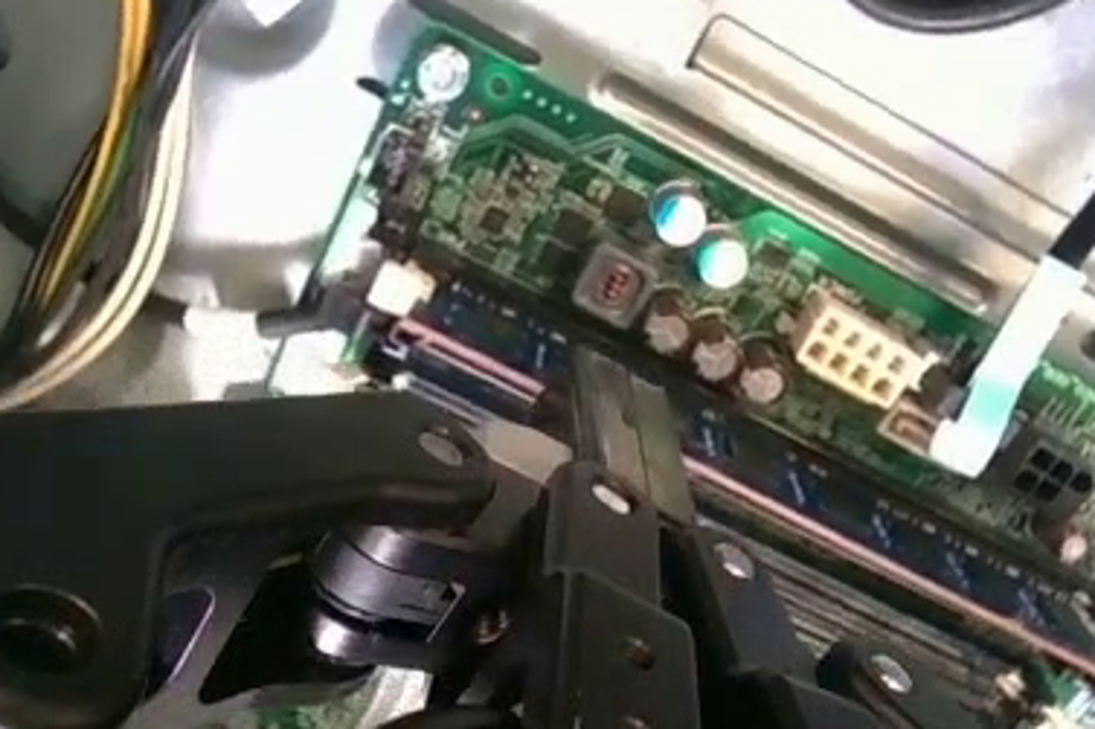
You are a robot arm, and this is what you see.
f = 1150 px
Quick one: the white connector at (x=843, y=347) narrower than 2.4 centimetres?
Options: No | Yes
Yes
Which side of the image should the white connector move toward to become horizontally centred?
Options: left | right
left
